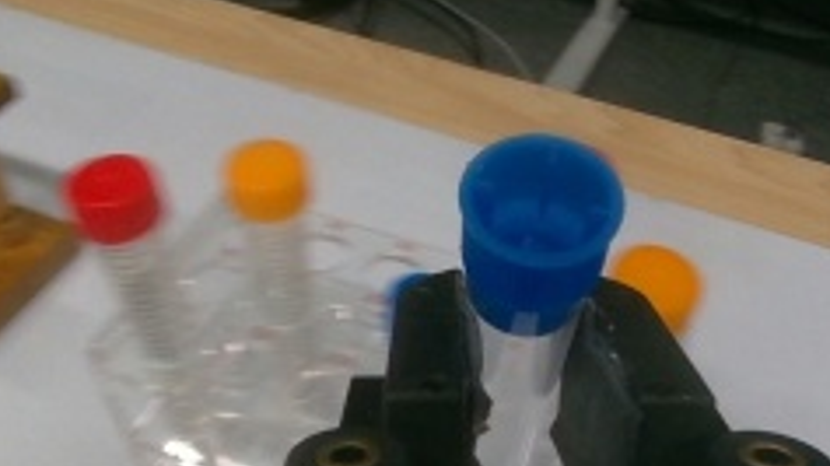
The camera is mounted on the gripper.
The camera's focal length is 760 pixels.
Question: Longest visible extent of the blue cap seen at (541, 187)? Roughly is fine. Say it as you would aloud.
Answer: two centimetres

Question: Camera-to-blue cap seen at (541, 187) range? Roughly is fine. Say it as you would aloud.
Answer: eight centimetres

